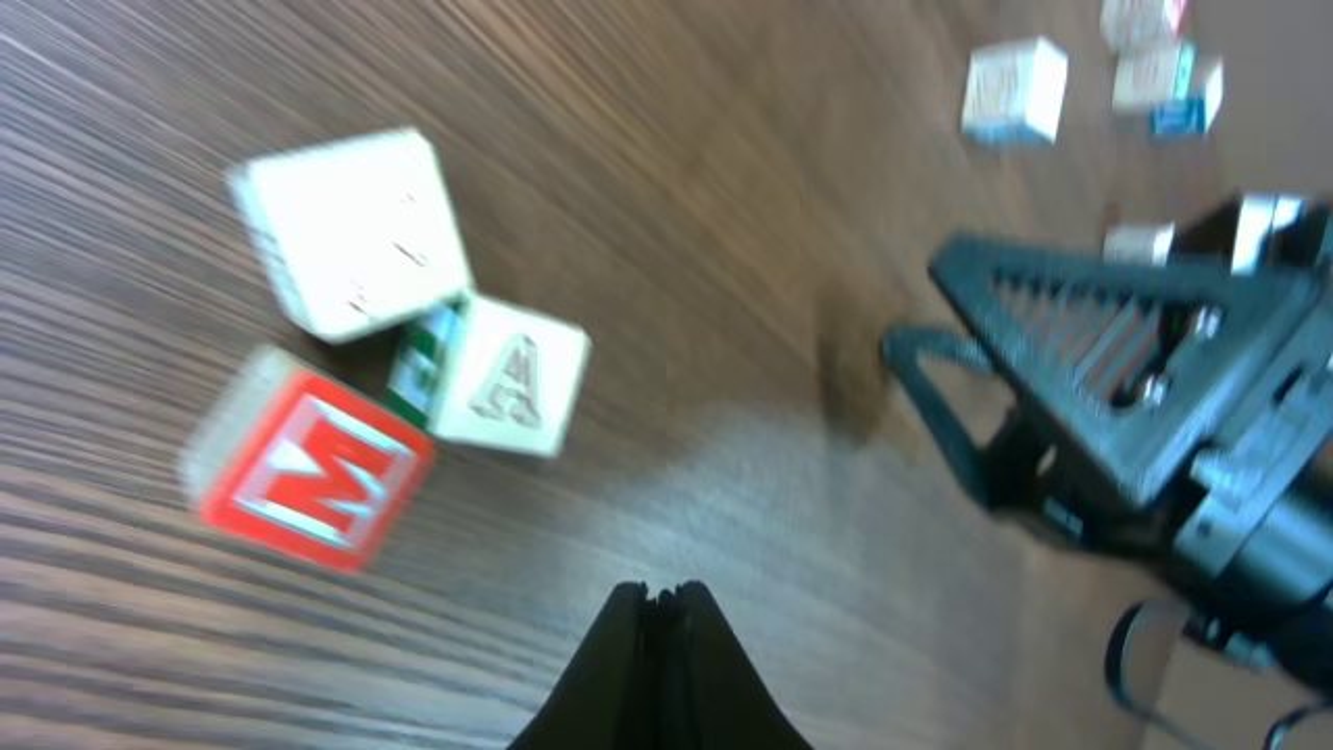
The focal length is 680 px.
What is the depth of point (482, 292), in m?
0.166
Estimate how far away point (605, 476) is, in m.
0.200
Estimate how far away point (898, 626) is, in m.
0.336
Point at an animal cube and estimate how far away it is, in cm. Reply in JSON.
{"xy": [492, 357], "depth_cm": 13.8}
